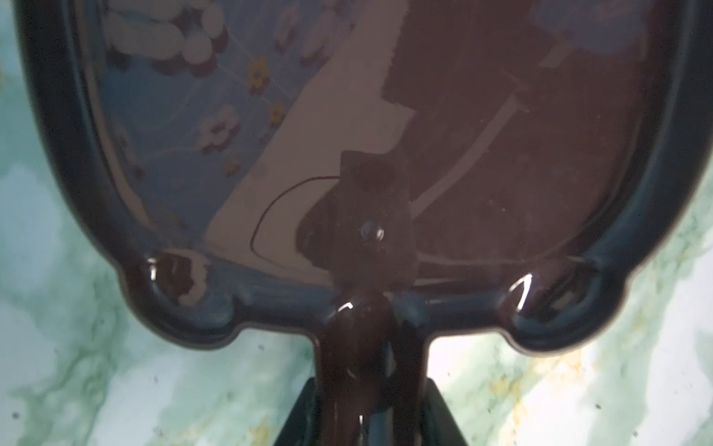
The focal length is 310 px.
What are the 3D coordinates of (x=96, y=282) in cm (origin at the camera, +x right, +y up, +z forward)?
(-9.0, -1.9, 11.3)

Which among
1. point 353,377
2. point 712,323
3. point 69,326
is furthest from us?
point 712,323

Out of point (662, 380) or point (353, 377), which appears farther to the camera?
point (662, 380)

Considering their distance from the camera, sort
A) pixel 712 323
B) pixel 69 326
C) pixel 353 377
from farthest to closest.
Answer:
pixel 712 323
pixel 69 326
pixel 353 377

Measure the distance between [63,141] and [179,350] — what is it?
76mm

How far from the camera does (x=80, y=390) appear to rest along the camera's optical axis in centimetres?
12.0

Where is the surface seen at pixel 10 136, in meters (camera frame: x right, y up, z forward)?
(-0.109, 0.025, 0.103)

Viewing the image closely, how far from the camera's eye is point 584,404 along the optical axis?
0.138 metres

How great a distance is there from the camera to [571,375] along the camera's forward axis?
0.443ft

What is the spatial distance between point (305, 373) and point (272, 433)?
28mm

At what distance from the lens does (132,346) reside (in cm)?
11.8

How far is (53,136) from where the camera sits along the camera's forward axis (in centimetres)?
10.3

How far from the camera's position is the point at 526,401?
13.5 cm

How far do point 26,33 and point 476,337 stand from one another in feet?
0.593

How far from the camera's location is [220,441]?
0.128 meters

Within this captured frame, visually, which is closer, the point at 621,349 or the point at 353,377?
the point at 353,377

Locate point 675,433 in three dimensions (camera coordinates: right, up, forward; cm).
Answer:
(15.1, -9.4, 14.5)

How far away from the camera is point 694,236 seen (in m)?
0.128

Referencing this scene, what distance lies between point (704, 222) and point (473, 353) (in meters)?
0.111

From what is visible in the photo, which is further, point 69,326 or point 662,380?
point 662,380

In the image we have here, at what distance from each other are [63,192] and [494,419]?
18.2cm

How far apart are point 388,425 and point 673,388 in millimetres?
157

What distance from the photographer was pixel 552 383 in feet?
0.443
